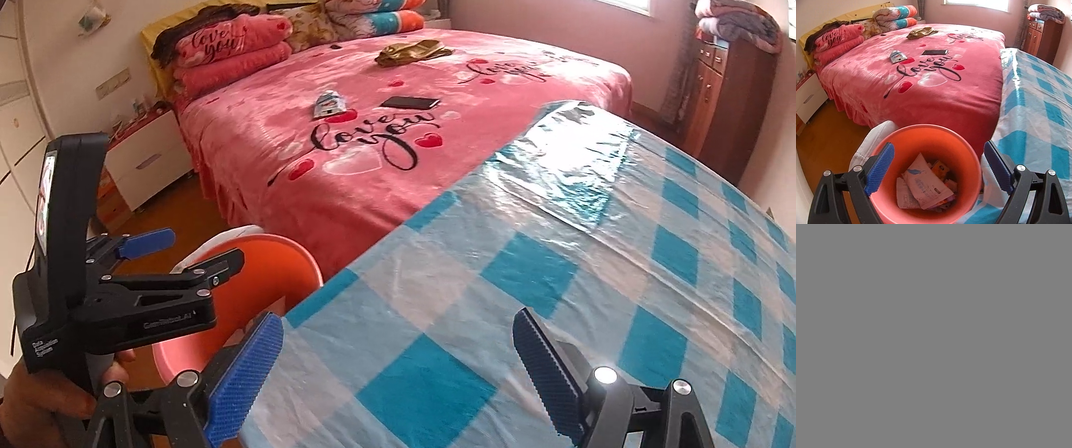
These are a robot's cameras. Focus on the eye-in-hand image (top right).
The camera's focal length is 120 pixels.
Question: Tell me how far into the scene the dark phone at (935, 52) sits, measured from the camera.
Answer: 0.625 m

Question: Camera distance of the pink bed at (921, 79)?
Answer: 0.417 m

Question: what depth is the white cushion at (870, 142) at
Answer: 0.274 m

